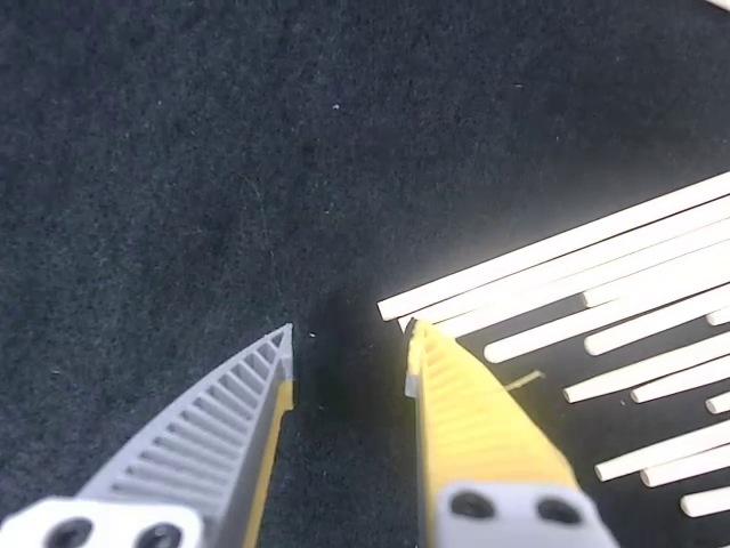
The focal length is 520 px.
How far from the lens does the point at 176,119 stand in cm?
13.7

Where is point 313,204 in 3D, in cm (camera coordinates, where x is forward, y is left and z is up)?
(14.1, 1.1, 1.7)

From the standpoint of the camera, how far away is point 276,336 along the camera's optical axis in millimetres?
126

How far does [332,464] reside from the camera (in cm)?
14.4

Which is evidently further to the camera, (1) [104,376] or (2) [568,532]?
(1) [104,376]

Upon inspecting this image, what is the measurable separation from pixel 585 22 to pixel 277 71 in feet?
0.285

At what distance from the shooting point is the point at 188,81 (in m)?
0.137

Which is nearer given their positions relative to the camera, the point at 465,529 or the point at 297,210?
the point at 465,529

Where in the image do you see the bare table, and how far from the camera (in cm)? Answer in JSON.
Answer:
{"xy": [171, 137], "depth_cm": 13.7}

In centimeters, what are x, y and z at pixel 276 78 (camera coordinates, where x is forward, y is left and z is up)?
(13.9, 2.0, 5.0)

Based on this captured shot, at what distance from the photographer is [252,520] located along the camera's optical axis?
9.1 centimetres

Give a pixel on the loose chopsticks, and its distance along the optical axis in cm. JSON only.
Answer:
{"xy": [592, 274], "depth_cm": 14.7}

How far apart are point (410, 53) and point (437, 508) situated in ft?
0.373

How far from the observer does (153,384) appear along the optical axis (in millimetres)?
140

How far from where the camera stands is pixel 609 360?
0.148 m

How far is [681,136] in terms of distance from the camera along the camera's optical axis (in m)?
0.148

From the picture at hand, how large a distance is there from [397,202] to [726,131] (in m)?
0.097

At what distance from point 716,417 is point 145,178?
0.174 m
